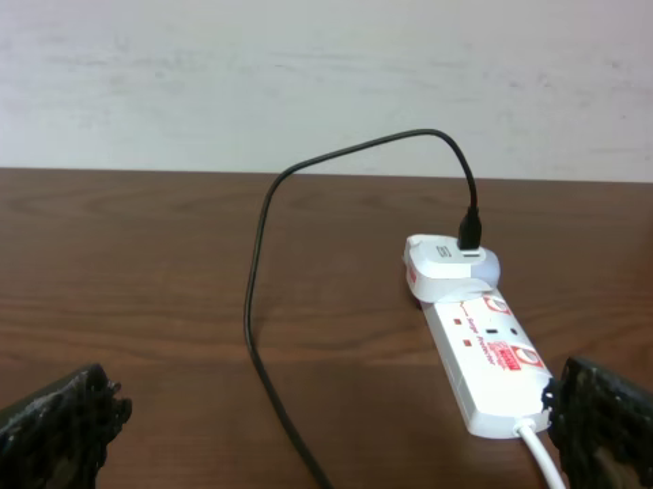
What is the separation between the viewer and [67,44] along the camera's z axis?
1.692 feet

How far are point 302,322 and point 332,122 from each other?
0.319 meters

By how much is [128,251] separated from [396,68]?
1.254 ft

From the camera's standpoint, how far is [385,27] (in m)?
0.527

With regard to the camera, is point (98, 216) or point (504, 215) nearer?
point (98, 216)

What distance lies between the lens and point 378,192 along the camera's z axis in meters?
0.568

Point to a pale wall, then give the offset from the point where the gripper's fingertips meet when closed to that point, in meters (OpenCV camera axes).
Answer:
(301,82), offset (-0.031, -0.239, 0.458)

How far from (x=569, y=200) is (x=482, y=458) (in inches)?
17.10

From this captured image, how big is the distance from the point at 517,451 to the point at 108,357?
28.0 cm

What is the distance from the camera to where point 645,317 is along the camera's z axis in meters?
0.384

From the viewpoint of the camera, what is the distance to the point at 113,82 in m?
0.539

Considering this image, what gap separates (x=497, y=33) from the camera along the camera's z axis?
1.762 feet

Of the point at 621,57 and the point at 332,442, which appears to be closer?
the point at 332,442

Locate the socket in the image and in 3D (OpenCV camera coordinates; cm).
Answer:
(486, 355), at (10.9, 7.6, 30.1)

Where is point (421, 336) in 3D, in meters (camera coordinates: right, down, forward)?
(0.074, 0.072, 0.346)

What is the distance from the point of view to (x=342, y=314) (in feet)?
1.200

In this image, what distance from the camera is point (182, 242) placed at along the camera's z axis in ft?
1.474

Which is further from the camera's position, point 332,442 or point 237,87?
point 237,87

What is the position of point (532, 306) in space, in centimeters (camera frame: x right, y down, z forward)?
(18.3, 5.5, 39.1)

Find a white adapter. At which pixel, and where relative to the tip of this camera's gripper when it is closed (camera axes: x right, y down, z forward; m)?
(446, 265), offset (0.093, -0.018, 0.244)
